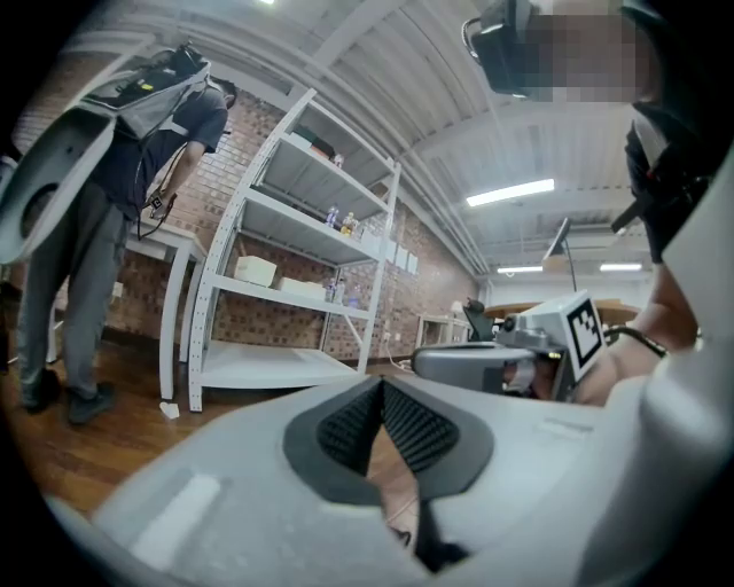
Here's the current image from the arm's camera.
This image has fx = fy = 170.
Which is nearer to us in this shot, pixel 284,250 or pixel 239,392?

Should be pixel 239,392.

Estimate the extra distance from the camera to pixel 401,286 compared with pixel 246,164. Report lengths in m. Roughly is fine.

Something like 1.4 m.

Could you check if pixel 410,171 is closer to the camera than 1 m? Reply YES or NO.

NO

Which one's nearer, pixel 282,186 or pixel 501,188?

Pixel 282,186, it seems.

